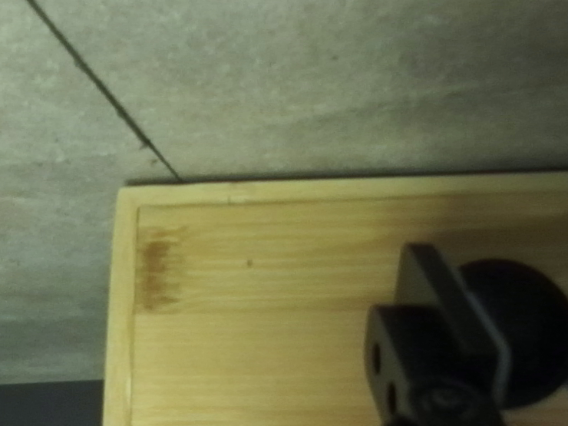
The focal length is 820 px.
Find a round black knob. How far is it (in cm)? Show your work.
Pixel: (529, 319)
Opposite edges: (508, 259), (547, 396)
Span in pixels = √((547 − 508)² + (396 − 259)²) = 142 px
Real span ≈ 2.8 cm
Distance = focal length × real span / span in pixels = 820 × 2.8 / 142 = 16.2 cm
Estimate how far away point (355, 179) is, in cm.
20.2
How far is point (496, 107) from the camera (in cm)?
17.4
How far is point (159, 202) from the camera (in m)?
0.207
